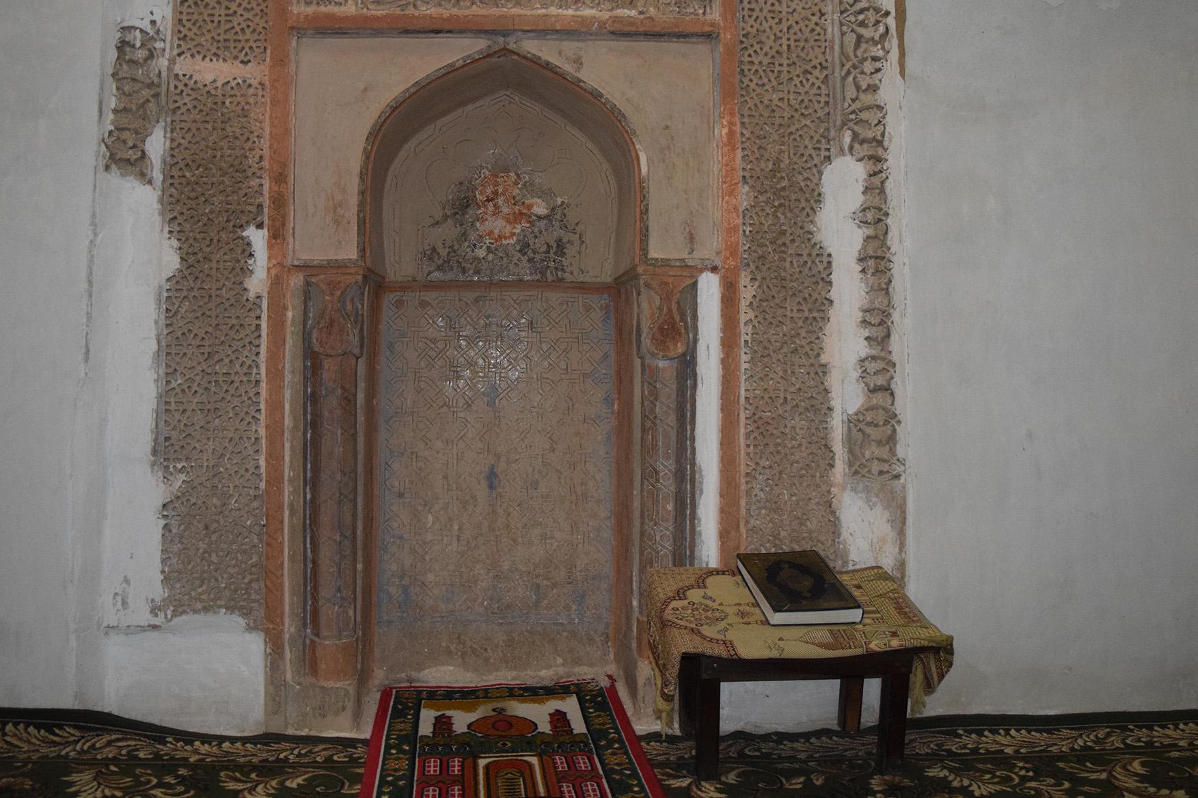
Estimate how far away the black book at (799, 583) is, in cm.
249.0
